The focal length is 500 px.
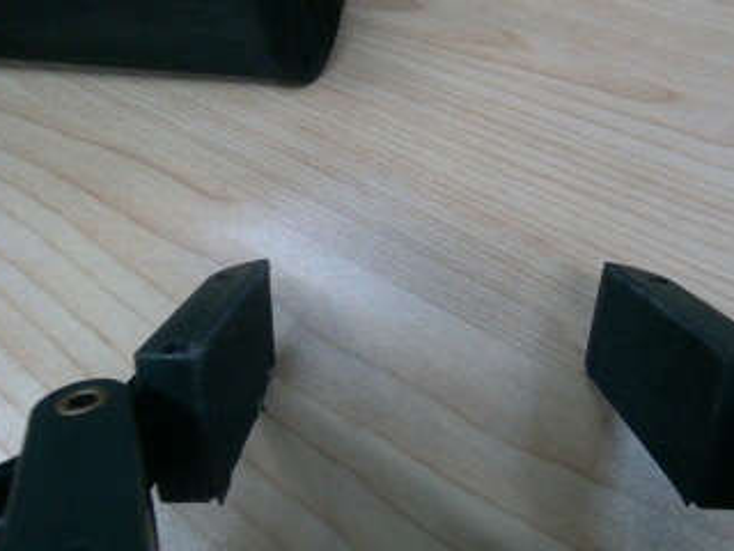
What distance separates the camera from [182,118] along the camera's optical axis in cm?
14.2

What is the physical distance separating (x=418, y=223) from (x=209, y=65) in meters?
0.078

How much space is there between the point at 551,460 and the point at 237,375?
0.062m

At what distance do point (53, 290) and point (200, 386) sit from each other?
76 mm

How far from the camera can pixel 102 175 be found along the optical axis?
13.2 cm

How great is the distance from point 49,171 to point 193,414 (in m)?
0.105

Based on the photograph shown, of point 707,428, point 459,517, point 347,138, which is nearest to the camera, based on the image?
point 707,428

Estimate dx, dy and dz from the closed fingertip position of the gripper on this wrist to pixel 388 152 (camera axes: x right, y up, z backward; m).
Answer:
(-0.006, 0.039, -0.021)

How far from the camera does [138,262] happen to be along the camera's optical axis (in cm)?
11.9

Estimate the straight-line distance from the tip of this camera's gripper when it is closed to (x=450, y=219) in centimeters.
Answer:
2.4

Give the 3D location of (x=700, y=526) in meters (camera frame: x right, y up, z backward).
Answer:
(0.060, -0.045, -0.087)

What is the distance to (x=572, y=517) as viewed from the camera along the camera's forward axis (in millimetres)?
89

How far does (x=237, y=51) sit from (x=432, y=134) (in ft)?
0.193

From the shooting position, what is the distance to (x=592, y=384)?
10.1 centimetres

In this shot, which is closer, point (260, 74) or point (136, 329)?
point (136, 329)

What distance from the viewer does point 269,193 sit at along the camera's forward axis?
0.419ft

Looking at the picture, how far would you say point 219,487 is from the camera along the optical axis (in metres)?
0.067

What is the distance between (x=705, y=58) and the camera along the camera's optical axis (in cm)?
14.7

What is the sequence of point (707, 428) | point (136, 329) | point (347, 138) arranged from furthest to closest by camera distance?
point (347, 138)
point (136, 329)
point (707, 428)

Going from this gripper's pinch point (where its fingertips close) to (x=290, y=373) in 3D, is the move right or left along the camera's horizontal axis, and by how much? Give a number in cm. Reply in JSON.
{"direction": "left", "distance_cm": 2.8}

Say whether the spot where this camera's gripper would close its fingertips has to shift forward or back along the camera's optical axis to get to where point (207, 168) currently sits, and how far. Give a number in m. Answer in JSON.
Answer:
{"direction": "forward", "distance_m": 0.020}

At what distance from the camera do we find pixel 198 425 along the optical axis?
0.062m

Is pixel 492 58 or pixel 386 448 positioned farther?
pixel 492 58

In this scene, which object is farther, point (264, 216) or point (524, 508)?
point (264, 216)

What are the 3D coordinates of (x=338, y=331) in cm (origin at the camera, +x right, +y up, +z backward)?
(-0.6, -1.2, -10.9)

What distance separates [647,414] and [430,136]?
0.292ft

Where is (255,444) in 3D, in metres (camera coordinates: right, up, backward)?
(-0.022, -0.033, -0.098)
